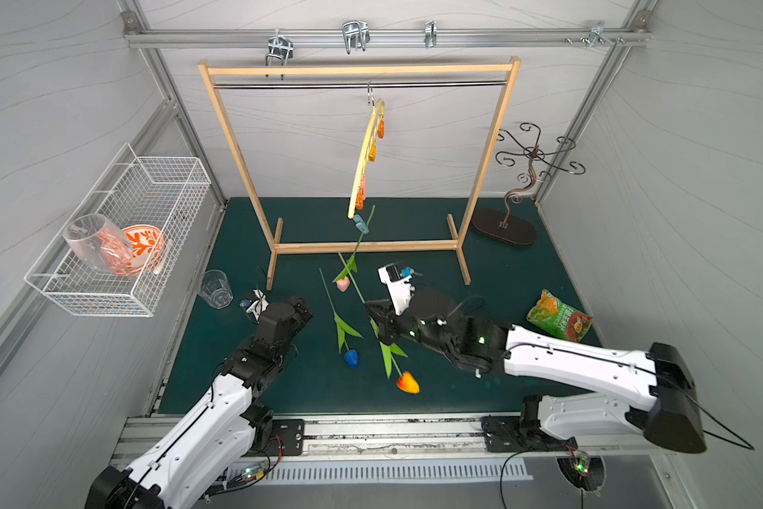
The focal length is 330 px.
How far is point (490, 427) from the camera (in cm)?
76.2
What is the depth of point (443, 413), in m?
0.795
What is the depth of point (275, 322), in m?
0.620
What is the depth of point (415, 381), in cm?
67.3
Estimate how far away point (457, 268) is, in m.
1.070
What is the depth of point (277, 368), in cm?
63.0
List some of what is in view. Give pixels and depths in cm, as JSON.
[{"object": "blue tulip flower", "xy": [352, 358], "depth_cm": 83.9}, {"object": "aluminium base rail", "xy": [352, 439], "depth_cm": 76.2}, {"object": "clear drinking glass", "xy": [216, 290], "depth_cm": 98.8}, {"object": "wooden clothes rack", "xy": [455, 246], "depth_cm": 108.2}, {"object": "white wire basket", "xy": [154, 203], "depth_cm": 78.9}, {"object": "brown metal mug tree", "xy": [488, 223], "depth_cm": 114.5}]
